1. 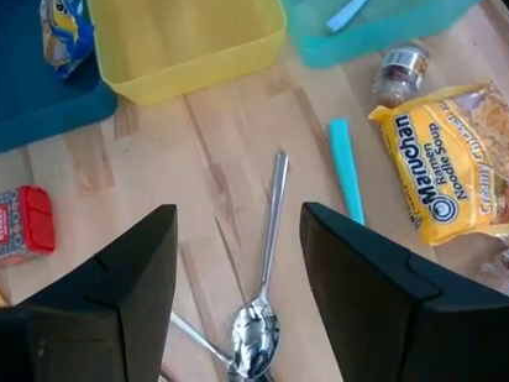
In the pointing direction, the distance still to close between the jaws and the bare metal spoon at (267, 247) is 22.7 centimetres.
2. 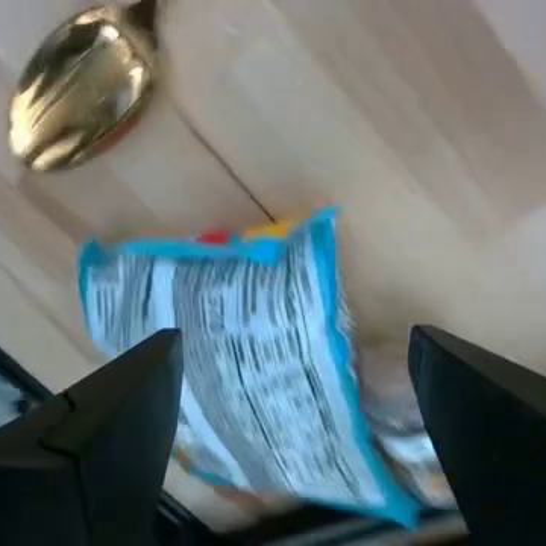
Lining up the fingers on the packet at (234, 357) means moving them 1.9 centimetres to the left and 3.0 centimetres down.
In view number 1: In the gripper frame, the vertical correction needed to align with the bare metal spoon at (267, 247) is 15.7 centimetres down.
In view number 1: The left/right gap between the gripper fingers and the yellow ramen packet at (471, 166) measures 20.9 centimetres to the right.
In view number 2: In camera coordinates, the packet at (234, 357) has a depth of 16.5 centimetres.
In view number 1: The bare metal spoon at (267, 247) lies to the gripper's right.
